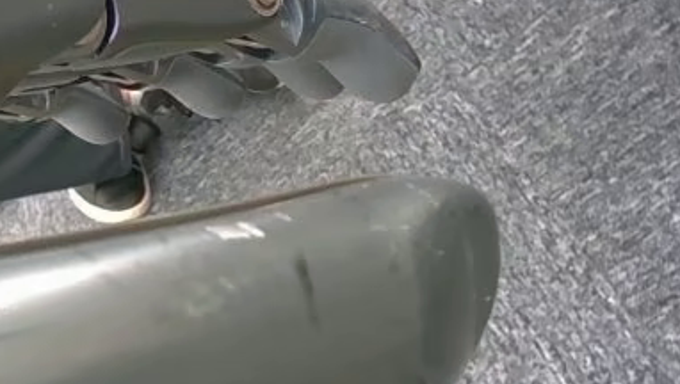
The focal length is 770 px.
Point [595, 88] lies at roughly 77.7 centimeters from the camera.
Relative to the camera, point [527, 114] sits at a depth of 79.7 centimeters.
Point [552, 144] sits 76.8 centimeters from the camera.
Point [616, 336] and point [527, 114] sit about 23.9 centimeters from each other.
